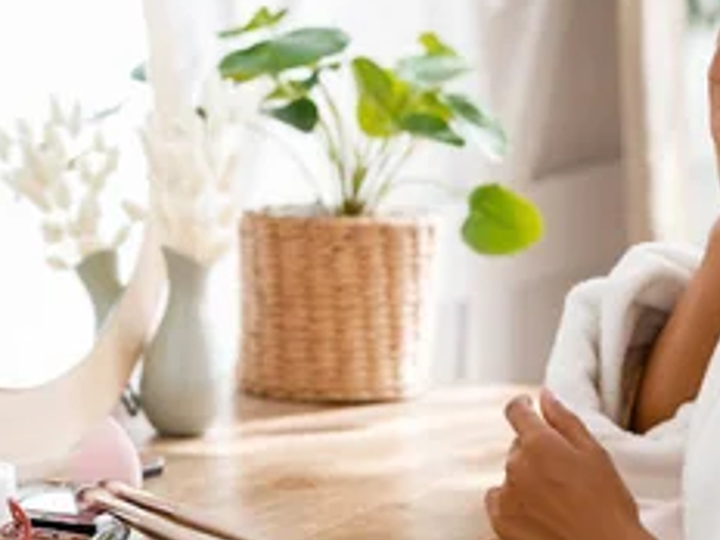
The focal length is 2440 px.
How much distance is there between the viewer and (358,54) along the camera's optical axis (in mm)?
2869

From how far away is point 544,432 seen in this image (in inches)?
71.4

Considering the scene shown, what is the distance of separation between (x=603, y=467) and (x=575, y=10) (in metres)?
1.66

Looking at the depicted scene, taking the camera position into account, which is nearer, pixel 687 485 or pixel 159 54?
pixel 687 485

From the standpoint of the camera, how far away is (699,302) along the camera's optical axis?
1.94 m

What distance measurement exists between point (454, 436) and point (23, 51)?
56 centimetres

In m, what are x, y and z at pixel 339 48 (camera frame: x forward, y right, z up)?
(2.33, -0.02, 0.21)

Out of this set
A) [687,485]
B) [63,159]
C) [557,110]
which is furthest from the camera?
[557,110]

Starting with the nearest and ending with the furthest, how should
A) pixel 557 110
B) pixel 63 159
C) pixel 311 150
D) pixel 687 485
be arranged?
pixel 687 485
pixel 63 159
pixel 311 150
pixel 557 110

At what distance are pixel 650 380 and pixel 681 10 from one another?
1399mm

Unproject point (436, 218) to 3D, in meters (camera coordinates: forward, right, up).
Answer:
(2.55, 0.08, 0.05)

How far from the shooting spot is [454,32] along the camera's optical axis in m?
3.07

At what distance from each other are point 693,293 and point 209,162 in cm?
55

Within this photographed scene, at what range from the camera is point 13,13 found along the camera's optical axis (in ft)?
7.18

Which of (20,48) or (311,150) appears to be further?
(311,150)

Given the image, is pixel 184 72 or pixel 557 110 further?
pixel 557 110

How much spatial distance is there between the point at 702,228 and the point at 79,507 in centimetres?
162

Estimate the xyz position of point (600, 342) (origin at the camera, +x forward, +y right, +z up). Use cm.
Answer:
(200, 20, -6)

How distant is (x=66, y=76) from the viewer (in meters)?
2.26

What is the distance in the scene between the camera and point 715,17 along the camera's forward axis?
3358 mm

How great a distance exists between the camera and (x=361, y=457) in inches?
88.2

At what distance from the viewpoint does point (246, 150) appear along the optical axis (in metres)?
2.66

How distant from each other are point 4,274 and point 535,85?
1.25m
